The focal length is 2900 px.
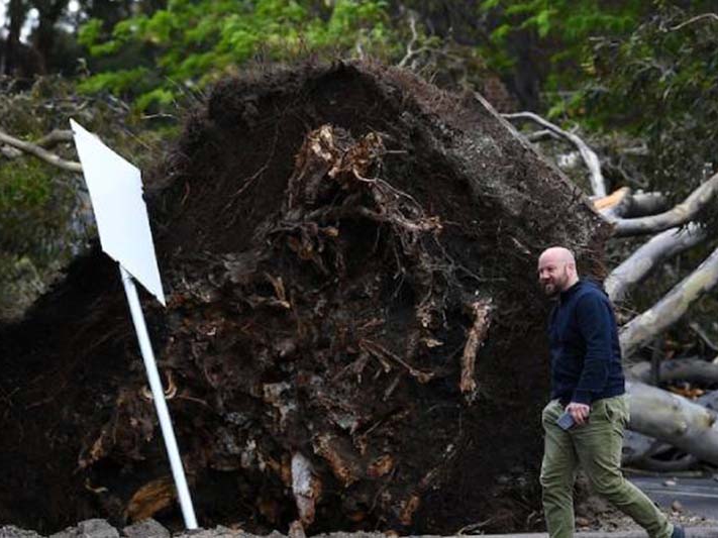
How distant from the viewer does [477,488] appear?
15.9 m

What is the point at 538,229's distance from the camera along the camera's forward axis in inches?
634

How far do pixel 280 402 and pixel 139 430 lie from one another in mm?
988

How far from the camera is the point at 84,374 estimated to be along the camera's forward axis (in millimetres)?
17024

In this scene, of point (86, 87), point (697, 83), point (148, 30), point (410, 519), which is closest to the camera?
point (410, 519)

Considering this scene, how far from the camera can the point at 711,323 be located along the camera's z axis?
1275 inches

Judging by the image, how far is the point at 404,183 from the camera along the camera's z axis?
16.2 meters

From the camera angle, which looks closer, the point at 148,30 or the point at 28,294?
the point at 28,294

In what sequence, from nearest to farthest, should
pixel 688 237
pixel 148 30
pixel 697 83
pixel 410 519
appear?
pixel 410 519 < pixel 688 237 < pixel 697 83 < pixel 148 30

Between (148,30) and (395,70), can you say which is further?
(148,30)

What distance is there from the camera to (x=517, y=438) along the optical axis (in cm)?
1592

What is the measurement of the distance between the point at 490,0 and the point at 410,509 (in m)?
38.9

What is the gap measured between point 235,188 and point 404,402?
1.96 meters

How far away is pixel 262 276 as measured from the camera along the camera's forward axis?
16.0 metres

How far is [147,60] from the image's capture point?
71.1m

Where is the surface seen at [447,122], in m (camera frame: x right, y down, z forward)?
(0.50, -0.82, 16.35)

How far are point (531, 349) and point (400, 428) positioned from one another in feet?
2.92

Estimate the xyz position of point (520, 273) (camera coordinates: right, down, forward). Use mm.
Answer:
(889, 22, 15980)

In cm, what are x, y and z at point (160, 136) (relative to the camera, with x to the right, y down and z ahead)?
(-156, -104, 2281)

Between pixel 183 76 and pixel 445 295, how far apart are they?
41027 millimetres

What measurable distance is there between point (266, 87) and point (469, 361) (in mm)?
2357

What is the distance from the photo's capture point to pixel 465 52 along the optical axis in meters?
47.8

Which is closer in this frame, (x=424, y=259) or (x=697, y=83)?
(x=424, y=259)
